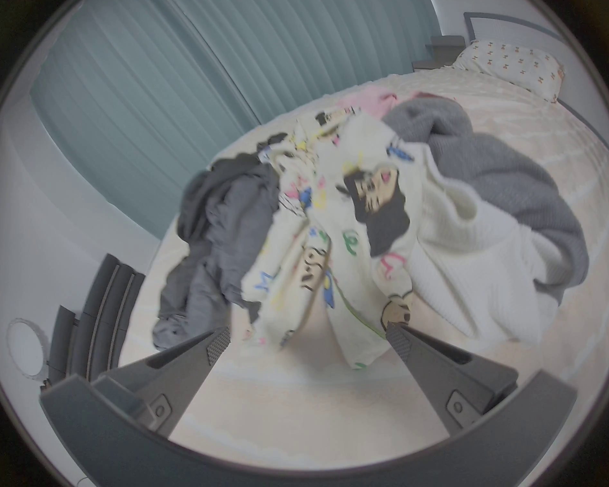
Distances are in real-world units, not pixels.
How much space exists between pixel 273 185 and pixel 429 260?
16.6 centimetres

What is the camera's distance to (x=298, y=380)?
112mm

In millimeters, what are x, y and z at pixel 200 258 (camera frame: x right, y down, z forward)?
(-119, 17, 172)

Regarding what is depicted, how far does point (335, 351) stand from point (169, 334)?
22.3 cm

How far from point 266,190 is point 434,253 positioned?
16.6cm

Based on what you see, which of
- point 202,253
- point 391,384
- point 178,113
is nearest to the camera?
point 391,384

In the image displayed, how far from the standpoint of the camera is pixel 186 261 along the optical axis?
6.98 inches

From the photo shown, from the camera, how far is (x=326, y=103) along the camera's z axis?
579 mm

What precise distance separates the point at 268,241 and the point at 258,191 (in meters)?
0.061

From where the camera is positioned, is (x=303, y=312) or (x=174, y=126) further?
(x=174, y=126)

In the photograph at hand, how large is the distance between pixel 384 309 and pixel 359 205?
0.071 metres

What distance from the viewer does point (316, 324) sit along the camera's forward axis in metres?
0.134

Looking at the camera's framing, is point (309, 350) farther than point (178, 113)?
No

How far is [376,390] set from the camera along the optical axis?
0.088m

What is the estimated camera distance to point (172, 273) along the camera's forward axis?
18.3cm

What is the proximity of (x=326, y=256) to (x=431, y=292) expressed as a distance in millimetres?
88

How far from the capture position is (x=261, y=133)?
2.209 ft

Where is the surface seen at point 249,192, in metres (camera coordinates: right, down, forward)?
(-0.062, -0.058, 0.178)

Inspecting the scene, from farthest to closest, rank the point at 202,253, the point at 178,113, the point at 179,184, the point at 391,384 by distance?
the point at 179,184 → the point at 178,113 → the point at 202,253 → the point at 391,384

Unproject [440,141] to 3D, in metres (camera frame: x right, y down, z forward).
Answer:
(0.125, -0.093, 0.111)

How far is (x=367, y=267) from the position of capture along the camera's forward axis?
4.09 inches

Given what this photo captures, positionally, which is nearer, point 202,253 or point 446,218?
point 446,218

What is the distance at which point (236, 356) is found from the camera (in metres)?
0.145
